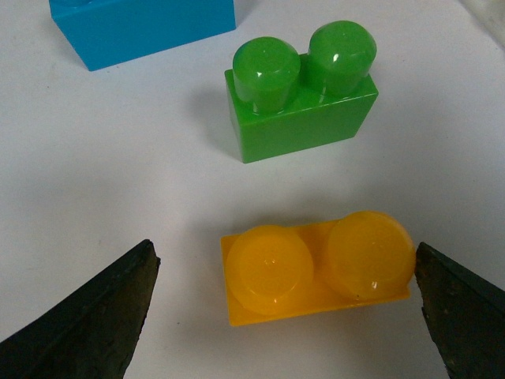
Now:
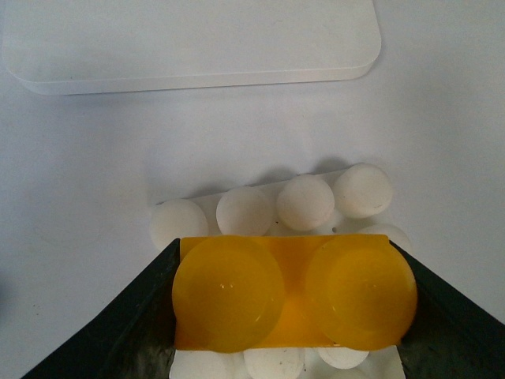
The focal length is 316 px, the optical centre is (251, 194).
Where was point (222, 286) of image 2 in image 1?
moved
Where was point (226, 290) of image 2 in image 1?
moved
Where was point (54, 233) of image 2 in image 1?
[400, 17]
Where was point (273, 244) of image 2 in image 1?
moved
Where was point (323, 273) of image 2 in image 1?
moved
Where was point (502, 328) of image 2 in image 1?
on the gripper
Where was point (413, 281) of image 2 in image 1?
on the gripper
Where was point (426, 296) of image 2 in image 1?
on the gripper
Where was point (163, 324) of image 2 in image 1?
on the gripper
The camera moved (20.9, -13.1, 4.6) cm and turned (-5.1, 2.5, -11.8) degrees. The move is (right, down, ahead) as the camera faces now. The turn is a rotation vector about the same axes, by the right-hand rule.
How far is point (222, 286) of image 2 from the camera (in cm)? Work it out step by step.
In image 1: it moved, so can't triangulate
Estimated depth ≈ 7.2 cm
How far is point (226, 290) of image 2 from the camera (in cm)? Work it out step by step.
In image 1: it moved, so can't triangulate
Estimated depth ≈ 7.1 cm
